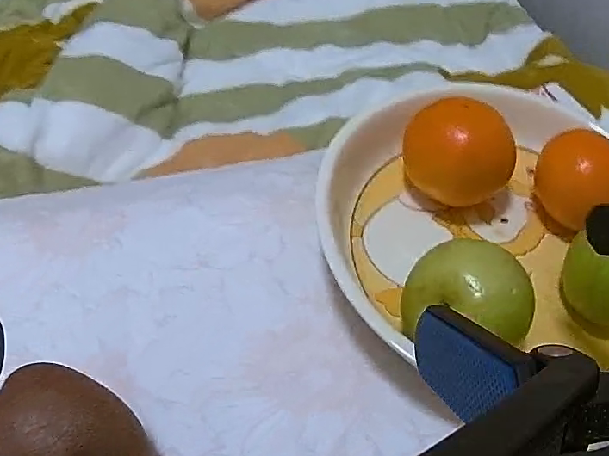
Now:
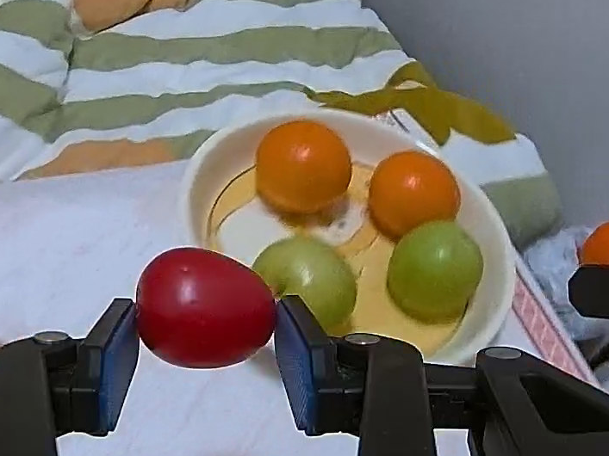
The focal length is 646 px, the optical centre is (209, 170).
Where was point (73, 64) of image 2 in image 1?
[189, 55]
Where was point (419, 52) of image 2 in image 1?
[554, 26]
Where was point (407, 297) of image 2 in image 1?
[585, 305]
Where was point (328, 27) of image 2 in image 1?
[458, 3]
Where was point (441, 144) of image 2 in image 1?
[598, 121]
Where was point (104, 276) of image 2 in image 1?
[227, 293]
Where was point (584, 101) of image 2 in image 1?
out of view
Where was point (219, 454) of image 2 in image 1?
out of view
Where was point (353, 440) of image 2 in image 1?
out of view
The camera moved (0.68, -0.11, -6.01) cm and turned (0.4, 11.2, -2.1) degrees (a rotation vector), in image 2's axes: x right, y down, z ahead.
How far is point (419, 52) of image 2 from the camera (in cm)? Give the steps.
Same point in image 1: (554, 26)
Lens distortion: too large to triangulate
Depth ≈ 112.3 cm
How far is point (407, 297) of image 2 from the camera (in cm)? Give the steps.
Same point in image 1: (585, 305)
Lens distortion: too large to triangulate
Depth ≈ 33.6 cm
